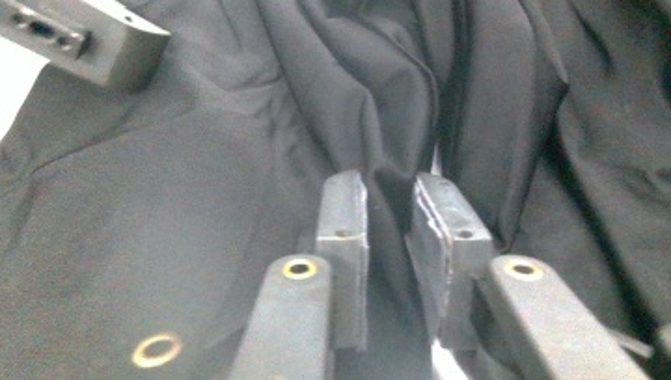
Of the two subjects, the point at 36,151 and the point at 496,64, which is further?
the point at 36,151

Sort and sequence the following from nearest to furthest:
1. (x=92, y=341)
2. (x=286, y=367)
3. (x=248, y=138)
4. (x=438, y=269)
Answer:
1. (x=286, y=367)
2. (x=438, y=269)
3. (x=92, y=341)
4. (x=248, y=138)

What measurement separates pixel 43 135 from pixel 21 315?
0.236 ft

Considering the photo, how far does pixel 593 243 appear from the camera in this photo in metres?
0.12

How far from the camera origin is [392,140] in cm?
12.5

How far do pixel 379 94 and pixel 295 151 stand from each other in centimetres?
3.9

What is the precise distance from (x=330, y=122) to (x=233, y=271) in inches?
2.30

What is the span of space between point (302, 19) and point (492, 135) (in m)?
0.09

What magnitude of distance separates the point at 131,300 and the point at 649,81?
18.5cm

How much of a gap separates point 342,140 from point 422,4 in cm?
5.7

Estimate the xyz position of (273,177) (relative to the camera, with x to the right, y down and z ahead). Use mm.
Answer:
(-22, -4, 148)

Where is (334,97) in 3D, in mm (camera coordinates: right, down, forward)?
(0, -32, 140)

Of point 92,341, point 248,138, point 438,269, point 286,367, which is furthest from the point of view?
point 248,138

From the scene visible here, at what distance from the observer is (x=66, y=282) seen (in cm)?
13.1

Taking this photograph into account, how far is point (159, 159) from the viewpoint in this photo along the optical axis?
0.497ft

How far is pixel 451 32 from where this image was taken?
0.453ft

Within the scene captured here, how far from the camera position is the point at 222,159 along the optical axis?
0.15 meters

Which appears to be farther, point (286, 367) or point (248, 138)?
point (248, 138)

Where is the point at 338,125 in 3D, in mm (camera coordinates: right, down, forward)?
(1, -22, 138)

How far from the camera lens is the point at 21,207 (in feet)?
0.47

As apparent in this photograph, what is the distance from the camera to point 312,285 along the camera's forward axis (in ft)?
0.21

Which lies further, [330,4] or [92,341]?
[330,4]

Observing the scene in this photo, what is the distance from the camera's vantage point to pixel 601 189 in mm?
126
